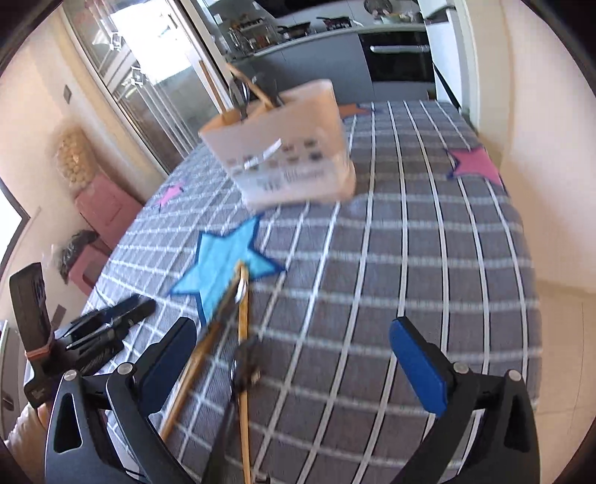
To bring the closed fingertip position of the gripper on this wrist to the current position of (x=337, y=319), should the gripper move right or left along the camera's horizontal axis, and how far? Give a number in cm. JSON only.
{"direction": "right", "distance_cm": 3.7}

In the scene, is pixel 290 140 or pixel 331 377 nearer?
pixel 331 377

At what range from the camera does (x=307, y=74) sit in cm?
151.2

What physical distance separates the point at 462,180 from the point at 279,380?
298 millimetres

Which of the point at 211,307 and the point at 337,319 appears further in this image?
the point at 211,307

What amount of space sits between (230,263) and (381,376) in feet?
0.671

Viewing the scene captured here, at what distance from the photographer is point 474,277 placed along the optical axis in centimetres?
15.3

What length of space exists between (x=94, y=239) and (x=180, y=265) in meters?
1.367

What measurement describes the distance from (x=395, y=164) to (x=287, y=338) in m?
0.256

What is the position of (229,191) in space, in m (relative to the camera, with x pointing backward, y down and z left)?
(-0.374, -0.109, 0.107)

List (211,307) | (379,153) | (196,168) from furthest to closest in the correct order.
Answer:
(196,168)
(379,153)
(211,307)

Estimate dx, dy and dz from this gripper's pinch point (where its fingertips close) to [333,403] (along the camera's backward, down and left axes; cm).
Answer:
(-1.3, 7.4, -3.0)

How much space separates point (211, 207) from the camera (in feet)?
1.202

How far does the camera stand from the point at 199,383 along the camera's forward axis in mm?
187

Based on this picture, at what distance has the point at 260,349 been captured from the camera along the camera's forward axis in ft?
0.624

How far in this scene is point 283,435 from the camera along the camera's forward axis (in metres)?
0.137

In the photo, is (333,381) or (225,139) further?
(225,139)

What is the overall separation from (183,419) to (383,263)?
249mm

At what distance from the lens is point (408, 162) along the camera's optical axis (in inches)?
10.37

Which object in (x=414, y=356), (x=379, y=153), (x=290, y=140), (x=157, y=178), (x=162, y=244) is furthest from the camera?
(x=157, y=178)

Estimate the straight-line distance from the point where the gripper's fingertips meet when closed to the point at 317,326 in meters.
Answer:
0.065

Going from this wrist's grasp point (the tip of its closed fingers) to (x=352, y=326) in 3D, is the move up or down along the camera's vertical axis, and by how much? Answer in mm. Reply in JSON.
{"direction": "down", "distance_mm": 21}

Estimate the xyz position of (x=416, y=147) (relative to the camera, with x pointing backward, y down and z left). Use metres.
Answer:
(-0.278, -0.159, -0.185)

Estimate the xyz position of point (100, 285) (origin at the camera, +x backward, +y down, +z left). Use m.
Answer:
(-0.395, 0.071, 0.449)

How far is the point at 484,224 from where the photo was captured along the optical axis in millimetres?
172

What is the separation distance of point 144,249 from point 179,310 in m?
0.213

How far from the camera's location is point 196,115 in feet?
2.385
